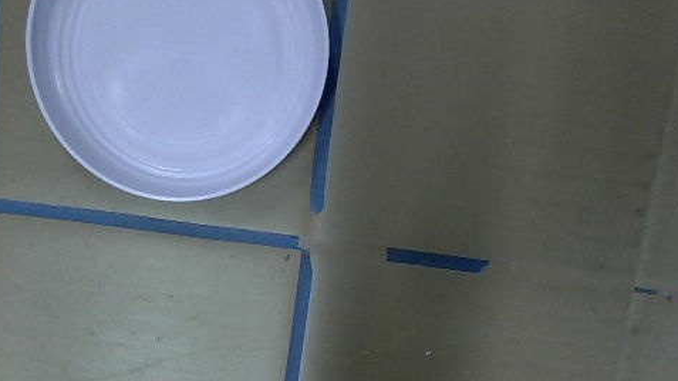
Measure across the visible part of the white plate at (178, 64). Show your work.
Actual size ~ 19.8 cm
Edge pixels: (27, 70), (327, 70)
Size in the image = 327 - 27 = 300 px
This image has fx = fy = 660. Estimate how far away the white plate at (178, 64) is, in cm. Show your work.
Depth = focal length * actual size / size in the image = 660 * 19.8 / 300 = 43.6 cm
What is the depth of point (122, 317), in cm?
48.3
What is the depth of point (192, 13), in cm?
44.8
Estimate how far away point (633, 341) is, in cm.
48.3
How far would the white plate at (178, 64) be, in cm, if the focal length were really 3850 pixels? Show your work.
Depth = focal length * actual size / size in the image = 3850 * 19.8 / 300 = 254.1 cm
